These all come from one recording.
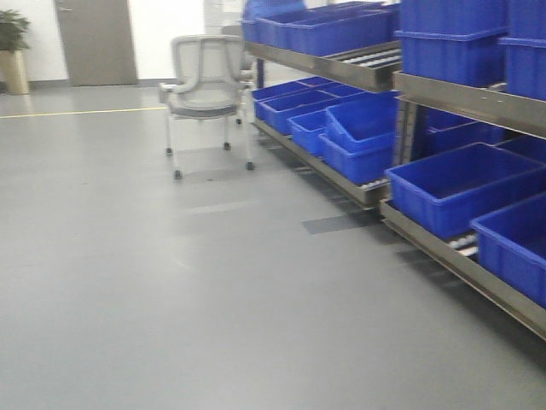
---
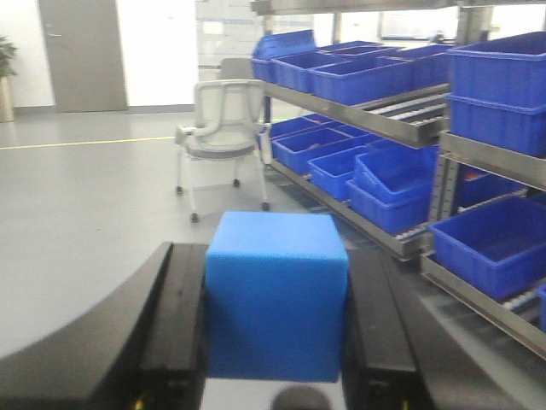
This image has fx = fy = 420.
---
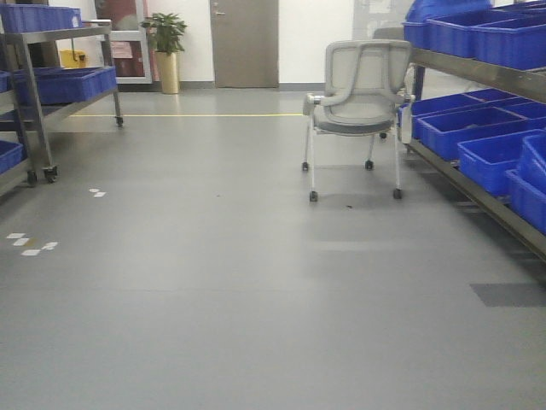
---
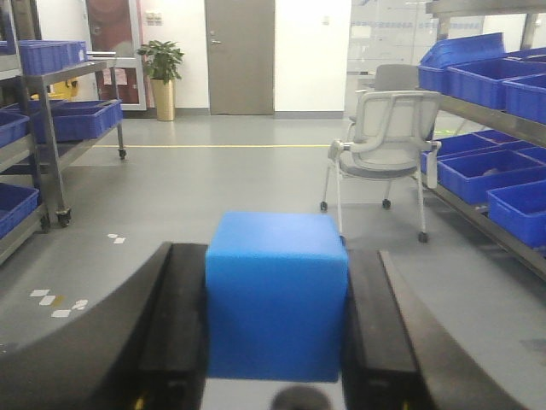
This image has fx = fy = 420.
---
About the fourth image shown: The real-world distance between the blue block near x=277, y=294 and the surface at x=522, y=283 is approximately 2.272 m.
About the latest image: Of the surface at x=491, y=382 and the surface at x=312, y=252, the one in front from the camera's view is the surface at x=491, y=382.
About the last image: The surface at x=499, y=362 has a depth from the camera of 1.511 m.
